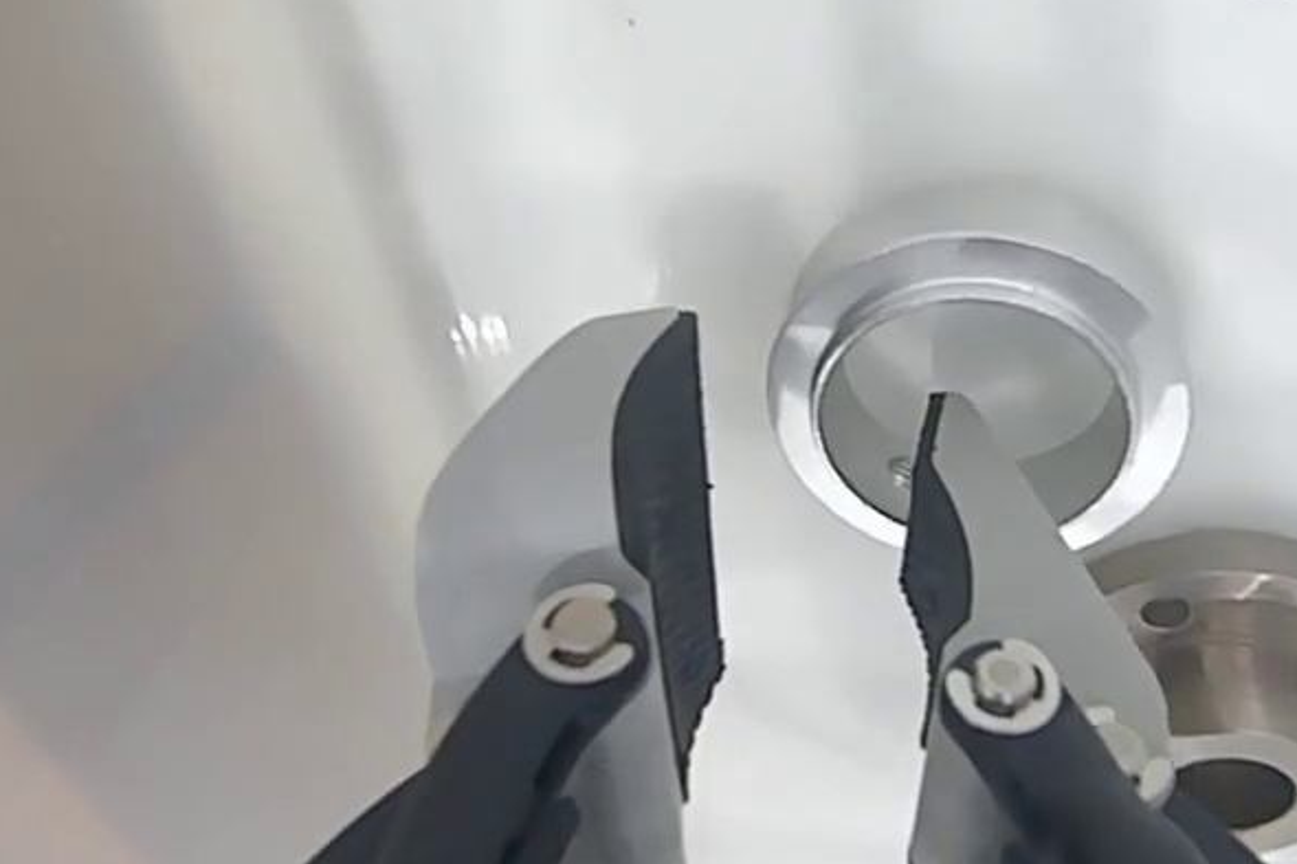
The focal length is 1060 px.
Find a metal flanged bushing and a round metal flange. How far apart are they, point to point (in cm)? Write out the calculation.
Metal flanged bushing: pixel (1012, 300), depth ≈ 12.2 cm
Round metal flange: pixel (1287, 662), depth ≈ 14.1 cm
Difference across the image ≈ 6.2 cm
Depth difference = 14.1 - 12.2 = 1.9 cm
Distance = √(difference across the image² + depth difference²) = √(6.2² + 1.9²) = 6.5 cm
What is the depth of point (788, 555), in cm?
16.1
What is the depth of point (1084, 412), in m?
0.133
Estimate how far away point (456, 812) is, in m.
0.075
